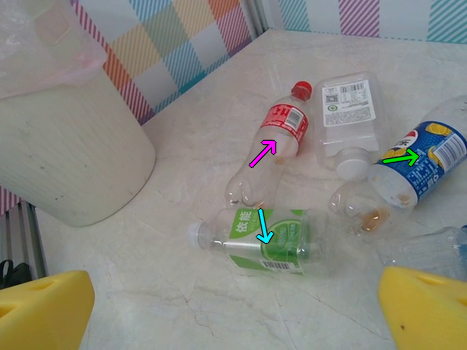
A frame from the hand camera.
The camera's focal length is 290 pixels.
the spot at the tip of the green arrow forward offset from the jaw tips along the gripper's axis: 18.7 cm.
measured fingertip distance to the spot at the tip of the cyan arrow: 18.9 cm.
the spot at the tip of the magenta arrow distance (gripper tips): 29.9 cm.
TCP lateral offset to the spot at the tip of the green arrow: 17.7 cm to the right.
